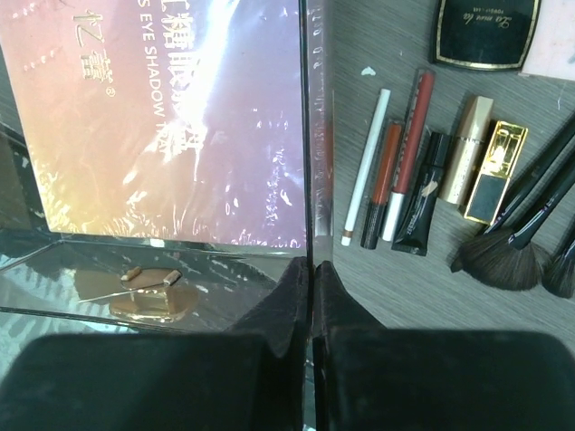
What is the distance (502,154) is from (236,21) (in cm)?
21.1

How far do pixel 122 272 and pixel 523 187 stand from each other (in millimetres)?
279

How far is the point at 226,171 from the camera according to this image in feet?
0.580

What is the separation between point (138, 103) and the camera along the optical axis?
0.580 feet

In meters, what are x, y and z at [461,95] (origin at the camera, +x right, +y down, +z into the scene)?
(0.132, -0.091, 0.287)

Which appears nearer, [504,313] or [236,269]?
[236,269]

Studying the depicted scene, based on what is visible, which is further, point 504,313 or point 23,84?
point 504,313

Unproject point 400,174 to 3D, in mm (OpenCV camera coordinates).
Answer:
(88, -32, 299)

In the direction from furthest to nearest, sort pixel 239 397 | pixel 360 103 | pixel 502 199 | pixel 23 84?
pixel 360 103, pixel 502 199, pixel 23 84, pixel 239 397

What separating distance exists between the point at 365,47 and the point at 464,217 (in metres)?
0.154

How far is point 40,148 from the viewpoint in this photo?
0.196 metres

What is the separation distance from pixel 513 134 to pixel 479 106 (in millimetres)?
31

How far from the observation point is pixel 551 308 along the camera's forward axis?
30.7 centimetres

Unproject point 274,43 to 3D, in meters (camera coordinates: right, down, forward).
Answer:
(-0.005, -0.068, 0.155)

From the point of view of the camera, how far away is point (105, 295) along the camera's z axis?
7.62 inches

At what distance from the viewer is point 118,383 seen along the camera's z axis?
1.28 inches

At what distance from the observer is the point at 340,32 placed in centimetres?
29.3

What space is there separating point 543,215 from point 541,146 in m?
0.052

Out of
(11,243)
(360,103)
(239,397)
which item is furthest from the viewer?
(11,243)

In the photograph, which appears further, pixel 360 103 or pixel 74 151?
pixel 360 103

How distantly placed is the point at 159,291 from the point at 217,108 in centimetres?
8.9

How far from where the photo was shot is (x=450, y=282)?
1.046ft

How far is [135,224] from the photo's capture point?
19.7cm
